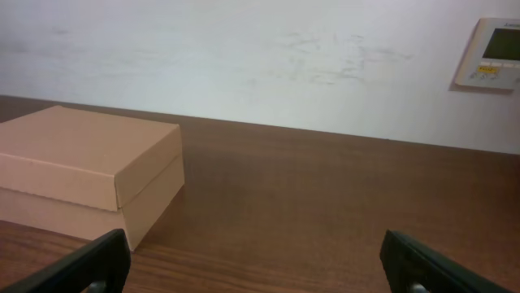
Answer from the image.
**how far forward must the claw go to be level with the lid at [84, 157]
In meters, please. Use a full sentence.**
The approach depth from the fingertips to the lid at [84, 157] is about 0.166 meters.

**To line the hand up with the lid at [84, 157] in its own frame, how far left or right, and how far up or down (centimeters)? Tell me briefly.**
You'd move 17.9 centimeters to the left and 5.2 centimeters down.

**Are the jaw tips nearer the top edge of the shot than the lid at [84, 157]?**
No.

